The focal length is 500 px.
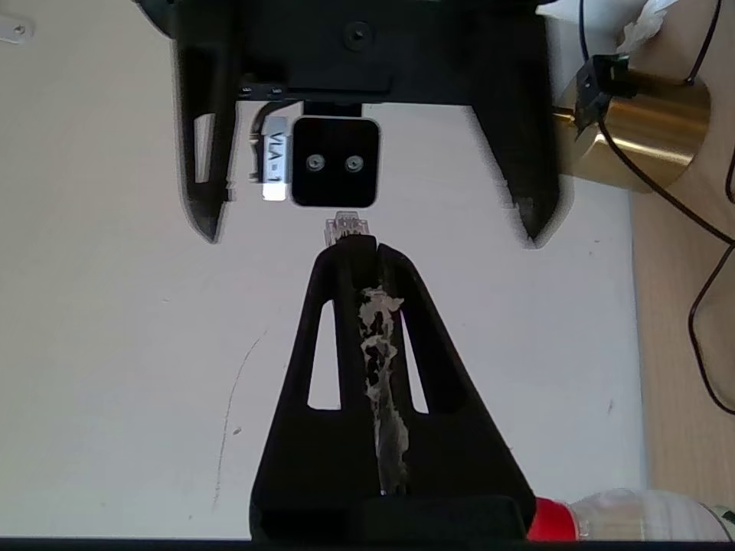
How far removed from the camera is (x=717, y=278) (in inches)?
18.41

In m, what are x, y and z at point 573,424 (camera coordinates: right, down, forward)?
(0.191, 0.140, 0.487)

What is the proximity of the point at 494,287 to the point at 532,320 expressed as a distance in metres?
0.049

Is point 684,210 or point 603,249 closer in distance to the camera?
point 684,210

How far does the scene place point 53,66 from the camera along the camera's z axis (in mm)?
492

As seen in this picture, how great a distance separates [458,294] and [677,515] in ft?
0.863

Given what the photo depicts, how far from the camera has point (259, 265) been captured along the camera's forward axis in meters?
0.475

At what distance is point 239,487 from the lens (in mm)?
405

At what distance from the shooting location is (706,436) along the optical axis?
0.442 metres

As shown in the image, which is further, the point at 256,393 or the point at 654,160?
the point at 654,160

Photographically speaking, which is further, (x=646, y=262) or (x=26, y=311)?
(x=646, y=262)

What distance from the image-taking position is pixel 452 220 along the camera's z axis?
0.542m

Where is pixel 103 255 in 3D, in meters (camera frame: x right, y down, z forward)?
(-0.247, -0.019, 0.442)

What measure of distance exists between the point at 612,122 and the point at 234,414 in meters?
0.450

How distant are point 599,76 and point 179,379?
0.487m

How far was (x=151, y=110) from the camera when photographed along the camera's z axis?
502 millimetres

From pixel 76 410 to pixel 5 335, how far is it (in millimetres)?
92

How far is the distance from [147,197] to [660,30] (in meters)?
0.603

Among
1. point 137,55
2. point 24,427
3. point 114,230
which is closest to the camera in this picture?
point 24,427

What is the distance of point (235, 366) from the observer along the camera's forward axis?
1.440ft

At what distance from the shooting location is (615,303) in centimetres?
54.7

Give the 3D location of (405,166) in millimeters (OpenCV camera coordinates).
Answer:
(39, -120, 556)

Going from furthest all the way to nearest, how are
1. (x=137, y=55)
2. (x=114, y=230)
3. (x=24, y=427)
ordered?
(x=137, y=55) > (x=114, y=230) > (x=24, y=427)
